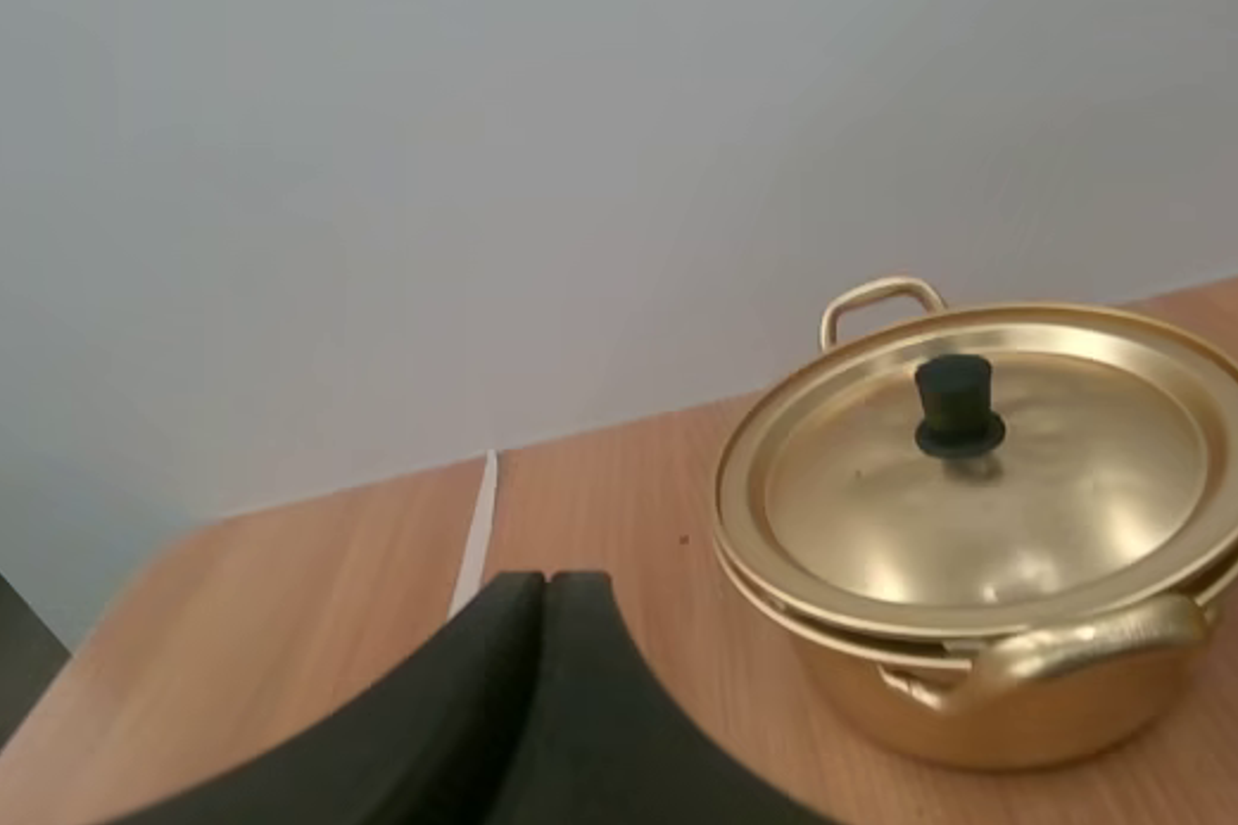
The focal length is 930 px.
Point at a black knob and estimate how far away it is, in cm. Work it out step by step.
Position in the image: (961, 429)
Edge pixels: (959, 355), (959, 457)
Apparent span = 457 − 355 = 102 px
Real span ≈ 3.2 cm
Depth = focal length × real span / apparent span = 930 × 3.2 / 102 = 29.2 cm
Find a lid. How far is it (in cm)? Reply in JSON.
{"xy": [977, 471], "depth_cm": 28.0}
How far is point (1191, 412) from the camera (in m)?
0.283
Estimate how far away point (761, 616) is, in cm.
36.3
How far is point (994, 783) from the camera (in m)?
0.275
